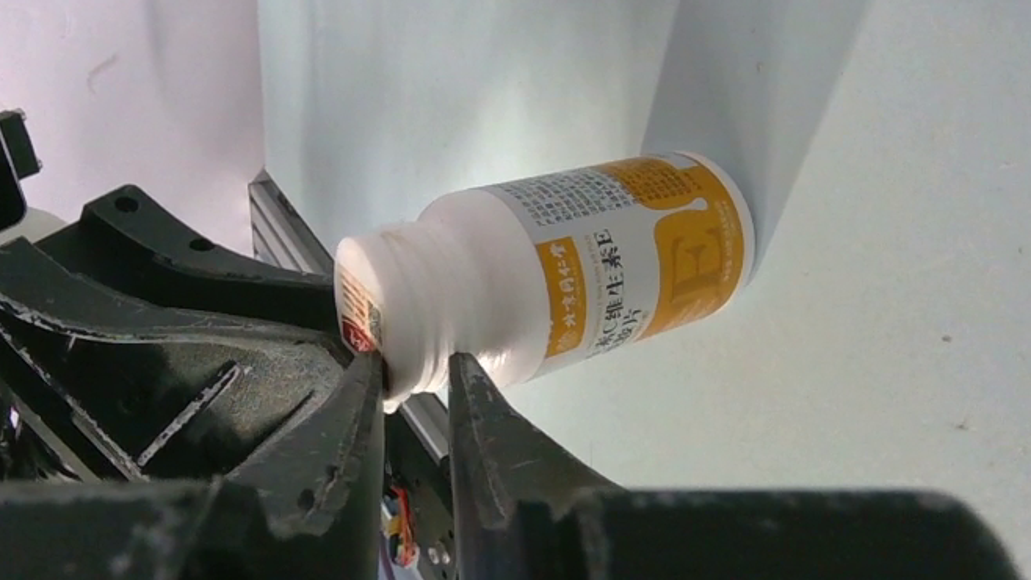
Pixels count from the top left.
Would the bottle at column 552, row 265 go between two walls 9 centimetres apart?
yes
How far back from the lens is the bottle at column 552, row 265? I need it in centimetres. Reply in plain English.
It's about 16 centimetres away.
